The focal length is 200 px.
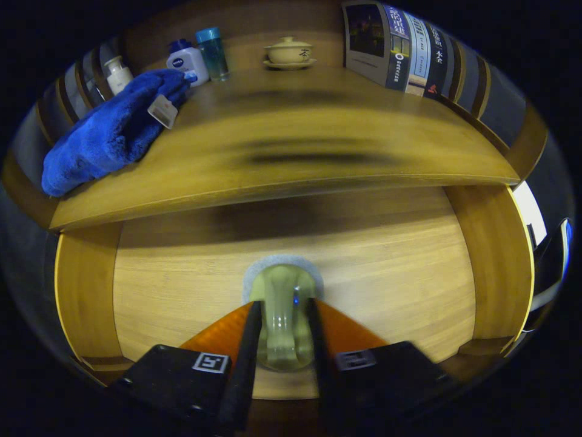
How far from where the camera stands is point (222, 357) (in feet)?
0.190

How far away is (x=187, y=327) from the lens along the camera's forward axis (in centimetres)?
16.5

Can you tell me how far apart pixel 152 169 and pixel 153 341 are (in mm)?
227

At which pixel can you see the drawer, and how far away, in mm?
(375, 267), 199 mm

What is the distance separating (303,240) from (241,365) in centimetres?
17.0

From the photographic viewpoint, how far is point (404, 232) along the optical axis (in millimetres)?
218

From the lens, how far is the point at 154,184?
0.112 metres

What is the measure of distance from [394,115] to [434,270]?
0.203 meters

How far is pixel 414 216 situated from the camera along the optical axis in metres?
0.226

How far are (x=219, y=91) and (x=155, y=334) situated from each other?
0.358 meters

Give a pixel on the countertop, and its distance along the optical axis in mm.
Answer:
[278,152], 117 mm

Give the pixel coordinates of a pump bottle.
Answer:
(117, 74)

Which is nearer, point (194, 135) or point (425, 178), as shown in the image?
point (425, 178)

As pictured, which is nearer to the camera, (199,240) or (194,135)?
(194,135)

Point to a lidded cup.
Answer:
[288,51]

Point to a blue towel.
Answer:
[108, 136]

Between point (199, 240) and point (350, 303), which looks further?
point (199, 240)

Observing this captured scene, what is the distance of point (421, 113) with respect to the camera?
5.88 inches

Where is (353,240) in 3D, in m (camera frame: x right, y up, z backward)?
(0.072, -0.028, -0.218)

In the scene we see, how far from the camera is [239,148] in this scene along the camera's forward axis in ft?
0.399

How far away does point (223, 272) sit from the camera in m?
0.203

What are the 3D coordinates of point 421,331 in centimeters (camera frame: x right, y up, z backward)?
(15.1, -14.4, -15.2)
